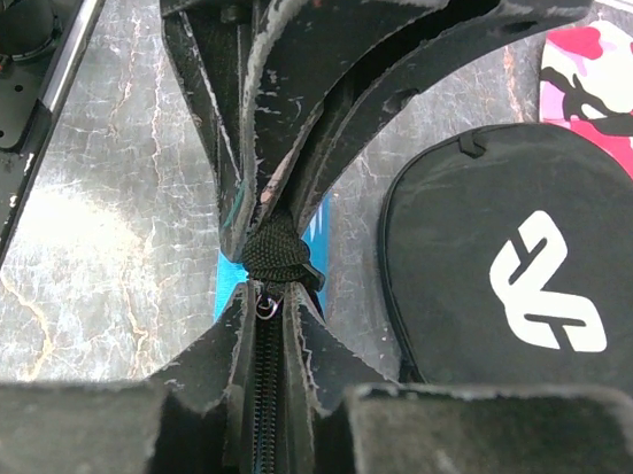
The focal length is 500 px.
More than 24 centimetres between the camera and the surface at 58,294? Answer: yes
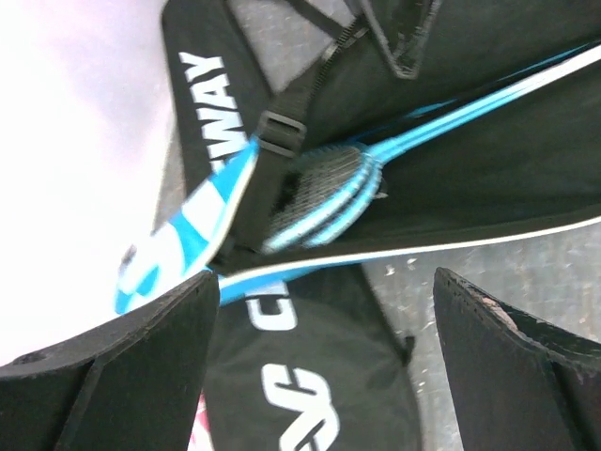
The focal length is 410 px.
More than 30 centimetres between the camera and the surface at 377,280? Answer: yes
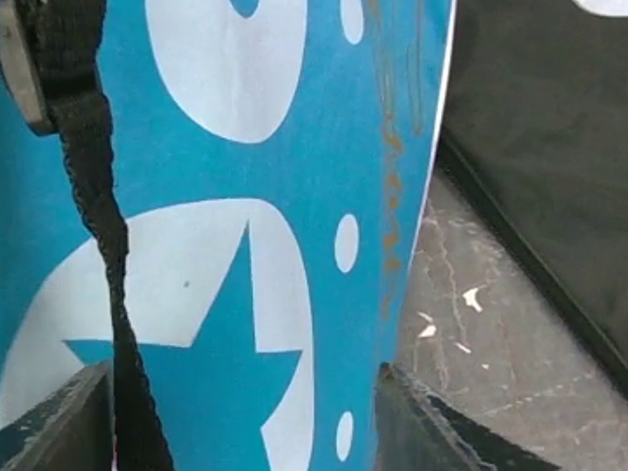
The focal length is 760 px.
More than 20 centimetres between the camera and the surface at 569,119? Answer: yes
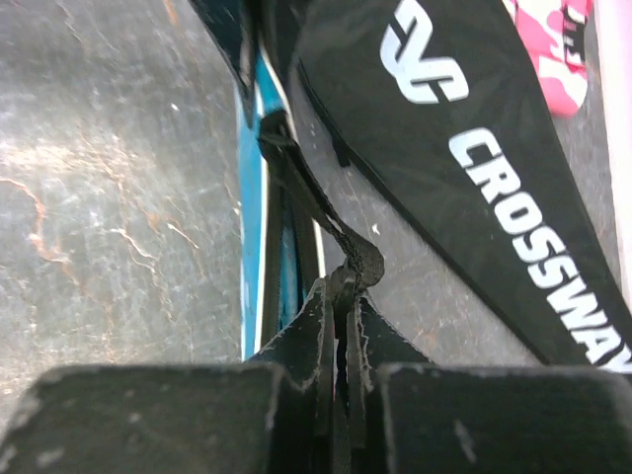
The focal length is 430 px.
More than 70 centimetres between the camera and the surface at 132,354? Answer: no
